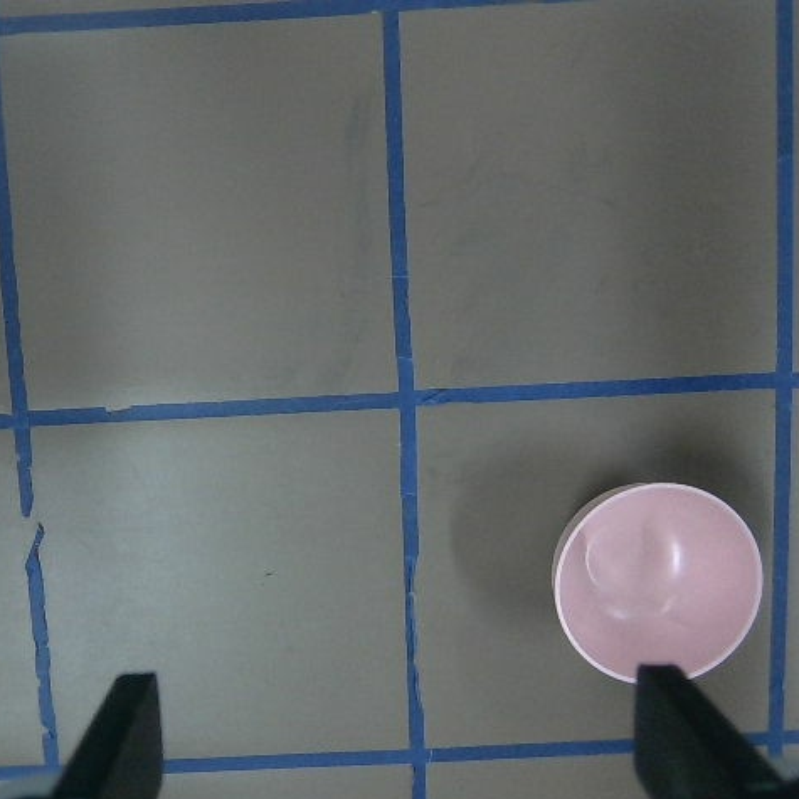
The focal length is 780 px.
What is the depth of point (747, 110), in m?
0.466
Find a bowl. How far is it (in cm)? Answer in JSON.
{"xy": [658, 562], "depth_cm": 49.4}
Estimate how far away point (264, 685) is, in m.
0.509
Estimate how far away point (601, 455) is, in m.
0.492
